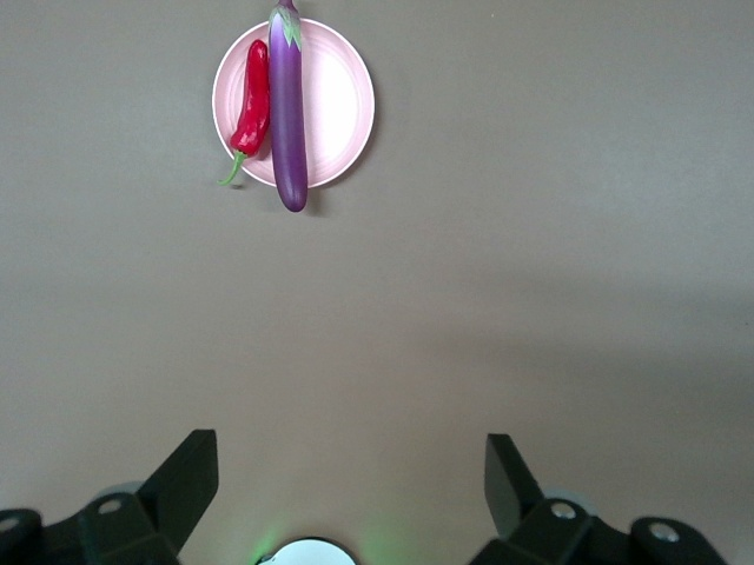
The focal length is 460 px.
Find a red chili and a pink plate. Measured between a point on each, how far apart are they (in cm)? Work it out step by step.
Red chili: at (250, 112), depth ≈ 53.9 cm
Pink plate: at (336, 106), depth ≈ 56.2 cm
Difference across the image ≈ 10.1 cm
Depth difference = 56.2 − 53.9 = 2.3 cm
Distance = √(difference across the image² + depth difference²) = √(10.1² + 2.3²) = 10.4 cm
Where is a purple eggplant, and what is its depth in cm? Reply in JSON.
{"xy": [289, 112], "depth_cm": 52.5}
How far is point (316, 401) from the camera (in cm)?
64.6
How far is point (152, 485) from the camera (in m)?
0.12
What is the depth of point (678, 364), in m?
0.61
